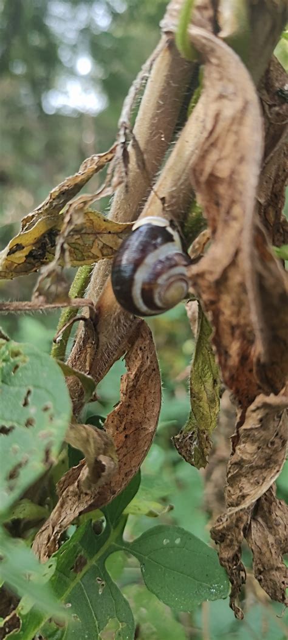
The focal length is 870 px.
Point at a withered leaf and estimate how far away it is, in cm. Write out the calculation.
Location: (226, 204)
Edge pixels: (216, 37), (241, 401)
Size in the image = sqrt((241 - 216)**2 + (401 - 37)**2) = 365 px
Physical size ~ 6.6 cm
Depth = focal length * physical size / size in the image = 870 * 6.6 / 365 = 15.7 cm
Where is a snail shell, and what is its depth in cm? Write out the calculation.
Location: (151, 268)
Edge pixels: (143, 314), (158, 217)
Size in the image = sqrt((158 - 143)**2 + (314 - 217)**2) = 98 px
Physical size ~ 2.0 cm
Depth = focal length * physical size / size in the image = 870 * 2.0 / 98 = 17.8 cm
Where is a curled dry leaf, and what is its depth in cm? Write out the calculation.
Location: (118, 432)
Edge pixels: (43, 560), (150, 332)
Size in the image = sqrt((150 - 43)**2 + (560 - 332)**2) = 252 px
Physical size ~ 5.5 cm
Depth = focal length * physical size / size in the image = 870 * 5.5 / 252 = 19.0 cm
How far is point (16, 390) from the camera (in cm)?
15.8
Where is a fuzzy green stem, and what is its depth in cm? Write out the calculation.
Location: (70, 310)
Edge pixels: (56, 357), (85, 265)
Size in the image = sqrt((85 - 56)**2 + (357 - 265)**2) = 96 px
Physical size ~ 2.2 cm
Depth = focal length * physical size / size in the image = 870 * 2.2 / 96 = 19.9 cm
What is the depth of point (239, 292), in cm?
15.5
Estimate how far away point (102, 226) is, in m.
0.185
